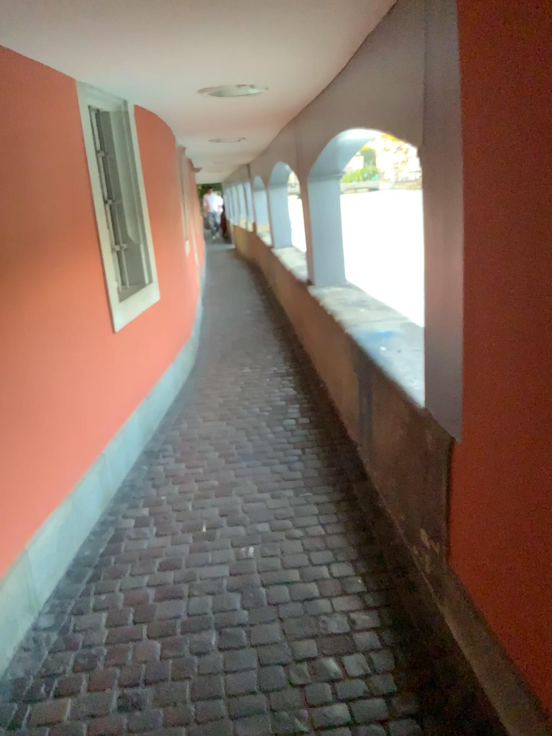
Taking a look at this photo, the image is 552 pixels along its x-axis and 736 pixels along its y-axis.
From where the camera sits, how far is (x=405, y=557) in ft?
7.66

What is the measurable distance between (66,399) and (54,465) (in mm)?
293

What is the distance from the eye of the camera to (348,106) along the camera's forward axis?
9.88 ft

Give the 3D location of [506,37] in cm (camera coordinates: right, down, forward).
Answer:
(48, -67, 128)

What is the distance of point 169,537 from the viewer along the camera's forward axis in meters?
2.65

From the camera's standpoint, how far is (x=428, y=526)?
7.12ft

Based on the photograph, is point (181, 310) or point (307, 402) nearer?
point (307, 402)

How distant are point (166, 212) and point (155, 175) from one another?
295mm

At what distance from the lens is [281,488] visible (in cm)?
301

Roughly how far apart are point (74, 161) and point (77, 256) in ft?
1.46

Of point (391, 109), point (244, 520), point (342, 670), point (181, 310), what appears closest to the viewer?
point (342, 670)

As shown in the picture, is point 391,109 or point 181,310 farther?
point 181,310

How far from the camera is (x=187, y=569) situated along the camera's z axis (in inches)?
95.3

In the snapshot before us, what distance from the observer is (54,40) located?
220cm

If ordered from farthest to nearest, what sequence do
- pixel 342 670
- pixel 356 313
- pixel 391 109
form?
pixel 356 313 > pixel 391 109 > pixel 342 670

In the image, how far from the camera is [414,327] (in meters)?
3.32

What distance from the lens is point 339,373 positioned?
3.91 m

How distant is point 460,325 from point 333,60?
1.61 meters

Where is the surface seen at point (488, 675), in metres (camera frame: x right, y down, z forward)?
(0.58, 0.86, 1.68)

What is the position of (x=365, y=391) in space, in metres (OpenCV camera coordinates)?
(0.43, 0.15, 2.93)

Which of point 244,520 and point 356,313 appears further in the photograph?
point 356,313

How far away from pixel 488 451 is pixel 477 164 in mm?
715

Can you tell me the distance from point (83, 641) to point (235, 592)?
1.77 feet
